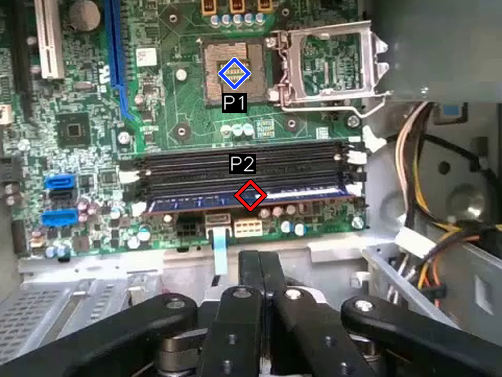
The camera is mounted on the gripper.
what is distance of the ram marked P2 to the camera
approximately 269 mm

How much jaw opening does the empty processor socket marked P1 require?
approximately 39 mm

